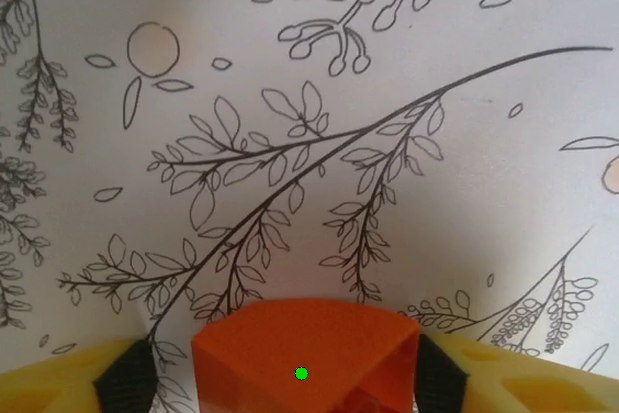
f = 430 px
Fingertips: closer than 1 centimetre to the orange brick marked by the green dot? no
